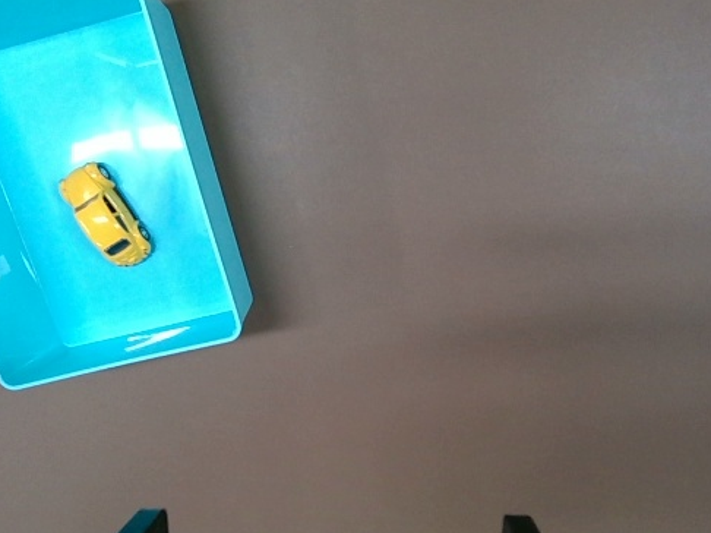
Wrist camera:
The width across the yellow beetle car at 106,217 works out to 48mm.
From the lens, the yellow beetle car at 106,217 is about 555mm away.
Measured end to end, the yellow beetle car at 106,217 is approximately 106mm.
The straight-line distance between the turquoise bin at 34,78 and the yellow beetle car at 106,217 is 152mm.
